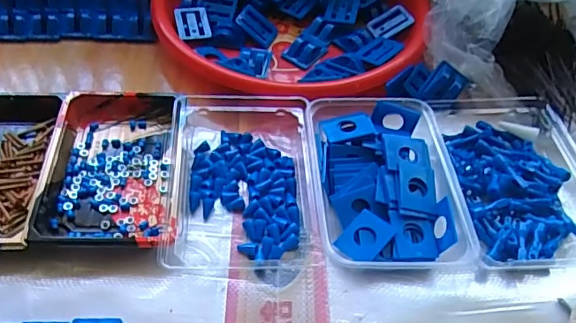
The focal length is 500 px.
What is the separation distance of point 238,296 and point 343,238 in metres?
0.092

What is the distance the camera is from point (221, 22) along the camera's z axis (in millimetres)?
563

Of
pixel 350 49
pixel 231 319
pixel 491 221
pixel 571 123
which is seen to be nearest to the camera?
pixel 231 319

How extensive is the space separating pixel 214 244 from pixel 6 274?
0.155 metres

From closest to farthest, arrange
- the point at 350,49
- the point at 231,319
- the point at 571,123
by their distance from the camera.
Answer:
the point at 231,319, the point at 571,123, the point at 350,49

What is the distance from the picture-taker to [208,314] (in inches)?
14.14

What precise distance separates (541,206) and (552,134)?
3.26 inches

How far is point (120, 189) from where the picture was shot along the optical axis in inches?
16.52

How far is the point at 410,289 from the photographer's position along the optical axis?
384 mm

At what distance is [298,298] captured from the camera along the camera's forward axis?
371 millimetres

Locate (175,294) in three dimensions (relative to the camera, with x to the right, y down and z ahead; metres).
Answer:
(-0.082, 0.097, 0.366)

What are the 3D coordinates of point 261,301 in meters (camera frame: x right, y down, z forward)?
(-0.020, 0.102, 0.368)

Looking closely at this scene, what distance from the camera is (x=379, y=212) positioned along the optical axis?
40.7 cm

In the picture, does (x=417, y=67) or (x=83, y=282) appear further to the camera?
(x=417, y=67)

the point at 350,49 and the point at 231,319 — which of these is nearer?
the point at 231,319

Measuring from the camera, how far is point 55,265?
37.3 centimetres

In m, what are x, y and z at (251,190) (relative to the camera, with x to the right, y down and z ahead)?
(-0.031, 0.024, 0.425)

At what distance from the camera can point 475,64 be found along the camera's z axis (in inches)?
20.02

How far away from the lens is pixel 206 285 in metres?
0.374

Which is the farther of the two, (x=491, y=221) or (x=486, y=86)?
(x=486, y=86)

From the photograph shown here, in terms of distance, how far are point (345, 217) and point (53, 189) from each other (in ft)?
0.787

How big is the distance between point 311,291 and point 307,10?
344 mm

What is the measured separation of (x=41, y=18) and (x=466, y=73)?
0.461 meters
